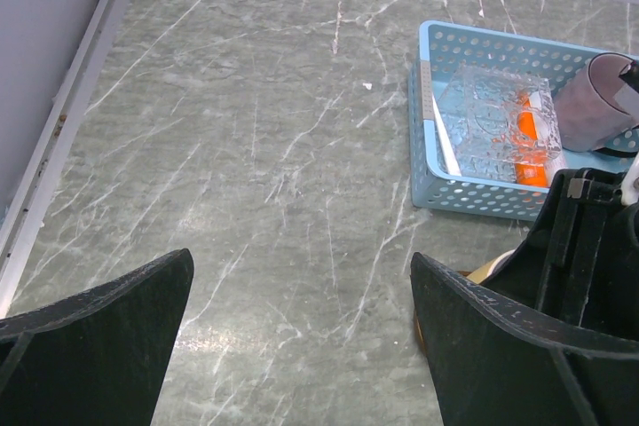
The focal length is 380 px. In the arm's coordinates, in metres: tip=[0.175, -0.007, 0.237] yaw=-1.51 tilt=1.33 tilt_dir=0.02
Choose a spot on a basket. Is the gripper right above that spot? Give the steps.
Basket: pixel (453, 44)
Where the gripper would land: (270, 339)
Error right in the picture ≈ 0.196 m
Error up in the picture ≈ 0.336 m
Picture right, in the arm's axes = (cos(yaw), sin(yaw)) = (cos(-1.51), sin(-1.51)) = (0.061, -0.998)
Picture up, in the arm's axes = (-sin(yaw), cos(yaw)) = (0.998, 0.061)
Move = error right × picture right + error up × picture up = 0.196 × (0.061, -0.998) + 0.336 × (0.998, 0.061) = (0.347, -0.175) m
Target = tip + move = (0.175, -0.007) + (0.347, -0.175) = (0.522, -0.182) m
Distance to move = √(0.347² + (-0.175)²) = 0.389 m
Lined up (within 0.02 m)? 0.389 ≥ 0.02, so no
